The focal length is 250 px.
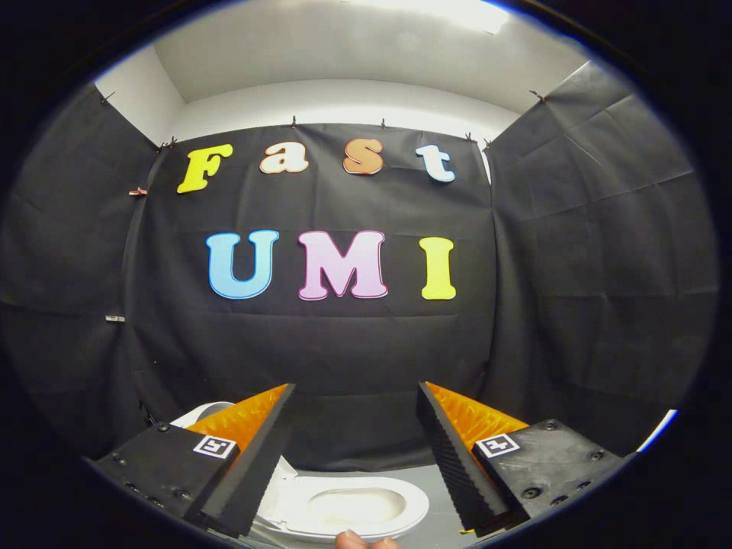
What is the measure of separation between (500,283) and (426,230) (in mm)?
467

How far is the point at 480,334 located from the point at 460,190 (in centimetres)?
83.7

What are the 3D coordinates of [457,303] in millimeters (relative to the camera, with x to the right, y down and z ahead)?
(413, 146, 1044)

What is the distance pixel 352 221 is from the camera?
1.053m

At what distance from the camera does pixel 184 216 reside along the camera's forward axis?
36.42 inches

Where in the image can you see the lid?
[202,413]

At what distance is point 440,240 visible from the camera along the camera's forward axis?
108.1cm

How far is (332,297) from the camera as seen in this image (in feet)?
3.210

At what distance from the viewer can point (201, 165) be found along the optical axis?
0.977 metres

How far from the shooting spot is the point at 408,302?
40.02 inches

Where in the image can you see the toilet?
(354, 509)

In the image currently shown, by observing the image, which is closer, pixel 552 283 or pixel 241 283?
pixel 552 283

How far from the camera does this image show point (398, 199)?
1.101m

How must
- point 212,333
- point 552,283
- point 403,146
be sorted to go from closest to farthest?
1. point 552,283
2. point 212,333
3. point 403,146

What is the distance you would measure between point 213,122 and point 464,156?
5.303 ft

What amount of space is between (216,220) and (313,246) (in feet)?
1.621

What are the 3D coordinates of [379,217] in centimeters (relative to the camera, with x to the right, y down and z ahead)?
(6.0, -29.1, 107.1)

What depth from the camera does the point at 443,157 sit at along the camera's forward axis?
3.849ft
